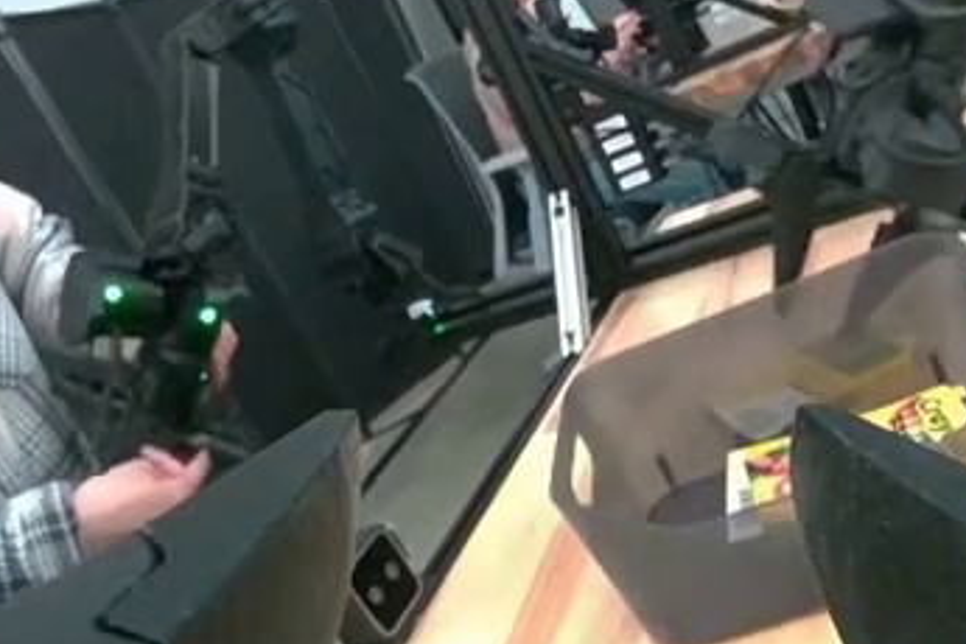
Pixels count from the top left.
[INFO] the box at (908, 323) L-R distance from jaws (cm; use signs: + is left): -18.0
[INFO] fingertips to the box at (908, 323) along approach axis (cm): 30.7
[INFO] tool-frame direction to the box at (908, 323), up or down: down
